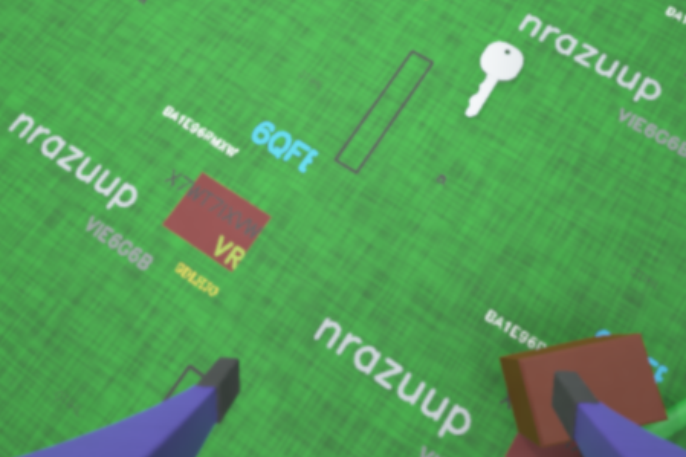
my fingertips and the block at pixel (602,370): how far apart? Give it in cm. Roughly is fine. 13 cm
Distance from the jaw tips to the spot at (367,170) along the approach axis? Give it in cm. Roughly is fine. 16 cm
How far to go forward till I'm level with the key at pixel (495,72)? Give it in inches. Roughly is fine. 7 in
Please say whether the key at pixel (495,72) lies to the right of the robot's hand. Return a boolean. true
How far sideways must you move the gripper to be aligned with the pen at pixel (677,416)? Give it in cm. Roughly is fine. right: 14 cm
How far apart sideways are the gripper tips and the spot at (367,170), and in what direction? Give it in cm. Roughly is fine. left: 2 cm
